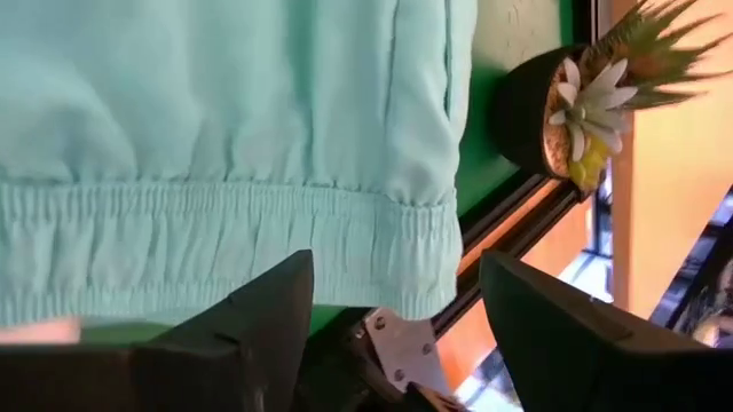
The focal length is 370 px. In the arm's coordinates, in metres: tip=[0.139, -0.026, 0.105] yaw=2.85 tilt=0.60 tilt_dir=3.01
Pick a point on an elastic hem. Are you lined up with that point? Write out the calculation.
Elastic hem: pixel (206, 234)
Going straight down, the gripper lands at: (267, 194)
Error right in the image ≈ -0.032 m
Error up in the image ≈ -0.016 m
Image right, in the arm's axes = (cos(yaw), sin(yaw)) = (cos(2.85), sin(2.85)) = (-0.958, 0.287)
Image up, in the arm's axes = (-sin(yaw), cos(yaw)) = (-0.287, -0.958)
Move = error right × image right + error up × image up = -0.032 × (-0.958, 0.287) + (-0.016) × (-0.287, -0.958) = (0.035, 0.006) m
Target = tip + move = (0.139, -0.026) + (0.035, 0.006) = (0.174, -0.020) m
Distance to move = √(0.035² + 0.006²) = 0.036 m
Lined up (within 0.02 m)? 0.036 ≥ 0.02, so no
